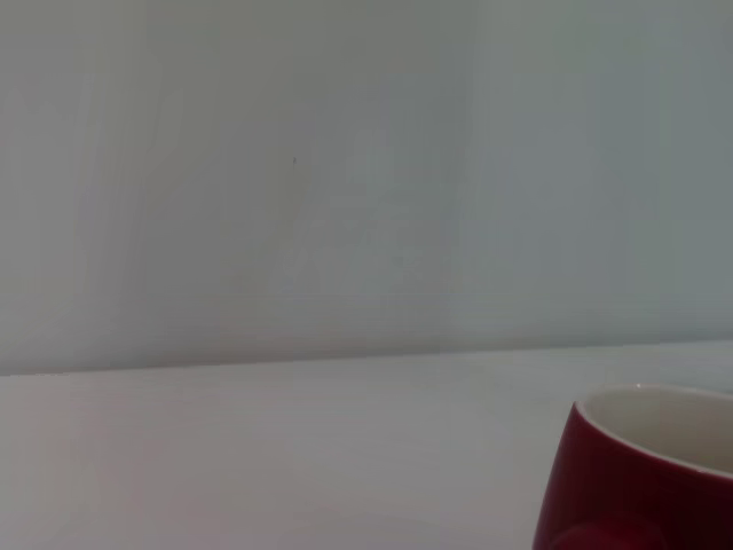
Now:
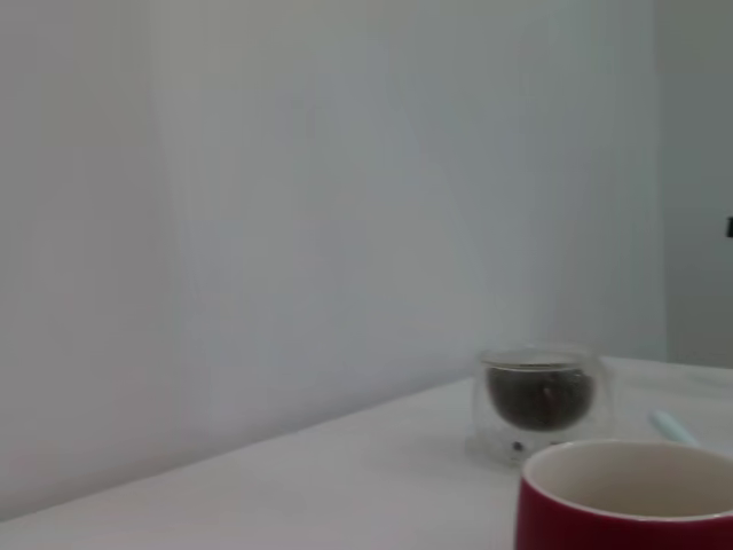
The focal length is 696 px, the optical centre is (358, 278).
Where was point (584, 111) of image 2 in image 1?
out of view
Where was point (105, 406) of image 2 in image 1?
[379, 283]
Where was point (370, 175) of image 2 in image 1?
[667, 109]
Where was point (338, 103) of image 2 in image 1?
[650, 27]
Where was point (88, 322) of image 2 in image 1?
[379, 206]
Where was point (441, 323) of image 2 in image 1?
[707, 279]
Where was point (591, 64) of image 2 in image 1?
out of view
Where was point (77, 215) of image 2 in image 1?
[388, 107]
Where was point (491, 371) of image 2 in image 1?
out of view
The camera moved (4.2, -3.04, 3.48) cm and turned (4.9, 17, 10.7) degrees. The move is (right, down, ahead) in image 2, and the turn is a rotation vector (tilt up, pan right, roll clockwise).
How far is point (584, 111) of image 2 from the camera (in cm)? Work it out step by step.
Same point in image 1: out of view, so can't triangulate
Estimated depth ≈ 92.7 cm
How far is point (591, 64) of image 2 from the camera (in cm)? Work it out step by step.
Same point in image 1: out of view, so can't triangulate
Estimated depth ≈ 93.1 cm
